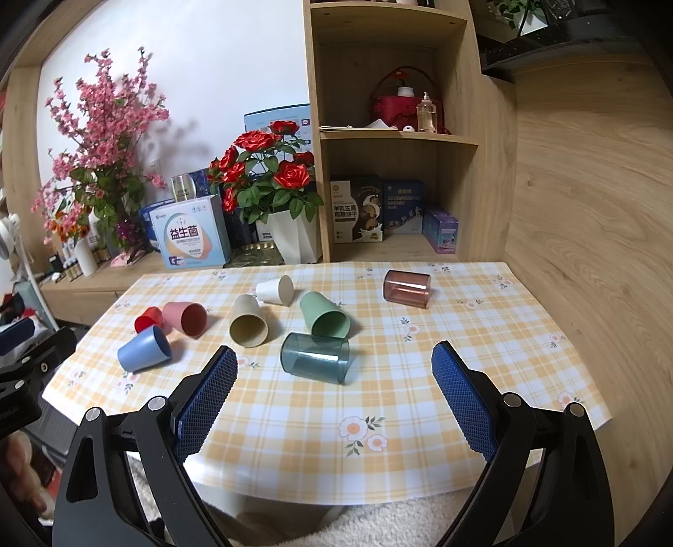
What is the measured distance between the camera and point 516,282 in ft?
1.86

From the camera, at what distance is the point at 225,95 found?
0.77 m

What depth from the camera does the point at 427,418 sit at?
0.30 m

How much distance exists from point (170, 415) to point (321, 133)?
2.000 feet

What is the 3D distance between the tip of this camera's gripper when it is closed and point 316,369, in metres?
0.24

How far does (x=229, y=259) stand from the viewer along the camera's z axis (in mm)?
852

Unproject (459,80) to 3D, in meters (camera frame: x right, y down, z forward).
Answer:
(0.360, -0.565, 0.506)

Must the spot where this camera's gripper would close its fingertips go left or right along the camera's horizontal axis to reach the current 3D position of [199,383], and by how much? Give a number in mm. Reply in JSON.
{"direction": "left", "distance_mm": 49}

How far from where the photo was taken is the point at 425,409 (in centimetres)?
31.6

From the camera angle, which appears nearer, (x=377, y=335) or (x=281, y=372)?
(x=281, y=372)

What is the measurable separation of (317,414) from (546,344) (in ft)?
1.48

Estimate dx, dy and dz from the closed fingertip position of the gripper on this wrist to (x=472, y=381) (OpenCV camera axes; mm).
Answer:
(48, -1, -52)

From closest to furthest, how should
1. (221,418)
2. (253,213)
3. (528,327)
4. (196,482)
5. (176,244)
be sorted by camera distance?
1. (196,482)
2. (221,418)
3. (528,327)
4. (253,213)
5. (176,244)

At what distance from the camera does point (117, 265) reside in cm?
94.1

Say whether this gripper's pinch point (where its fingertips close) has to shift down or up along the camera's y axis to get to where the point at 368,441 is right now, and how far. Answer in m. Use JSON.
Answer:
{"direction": "down", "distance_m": 0.170}

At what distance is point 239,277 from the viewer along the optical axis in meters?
0.68

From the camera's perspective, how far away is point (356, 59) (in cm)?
66.4

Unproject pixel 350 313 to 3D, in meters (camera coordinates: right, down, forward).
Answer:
(0.037, 0.067, 0.523)

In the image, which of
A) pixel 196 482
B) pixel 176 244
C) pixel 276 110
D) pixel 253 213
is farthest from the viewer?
pixel 176 244

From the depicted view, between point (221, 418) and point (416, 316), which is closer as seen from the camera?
point (221, 418)

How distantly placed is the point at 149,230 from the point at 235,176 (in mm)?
758

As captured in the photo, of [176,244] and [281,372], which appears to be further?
[176,244]

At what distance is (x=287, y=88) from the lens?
759 mm

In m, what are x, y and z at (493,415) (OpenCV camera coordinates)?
(0.049, 0.042, 0.060)

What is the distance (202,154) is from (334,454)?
1.11 meters

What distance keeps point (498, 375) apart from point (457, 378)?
1.186 feet

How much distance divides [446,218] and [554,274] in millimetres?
397
